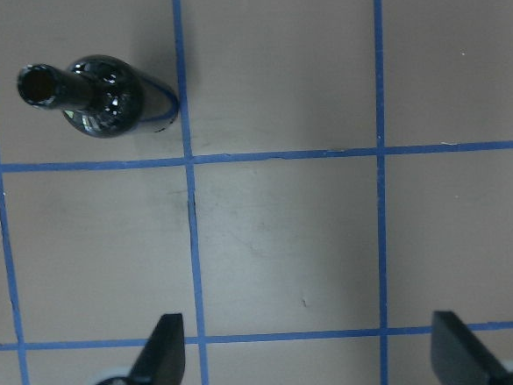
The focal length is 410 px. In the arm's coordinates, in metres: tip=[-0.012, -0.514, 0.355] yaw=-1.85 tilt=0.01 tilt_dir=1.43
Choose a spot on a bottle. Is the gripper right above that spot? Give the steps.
Bottle: pixel (104, 96)
Where the gripper would land: (285, 191)
Offset right in the image ≈ -0.147 m
Offset up in the image ≈ 0.105 m
Image right, in the arm's axes = (cos(yaw), sin(yaw)) = (cos(-1.85), sin(-1.85)) = (-0.276, -0.961)
Image up, in the arm's axes = (-sin(yaw), cos(yaw)) = (0.961, -0.276)
Move = offset right × image right + offset up × image up = -0.147 × (-0.276, -0.961) + 0.105 × (0.961, -0.276) = (0.141, 0.112) m
New position = tip + move = (-0.012, -0.514) + (0.141, 0.112) = (0.129, -0.402) m
Length of the move = √(0.141² + 0.112²) = 0.180 m
Lined up (within 0.02 m)? 0.180 ≥ 0.02, so no
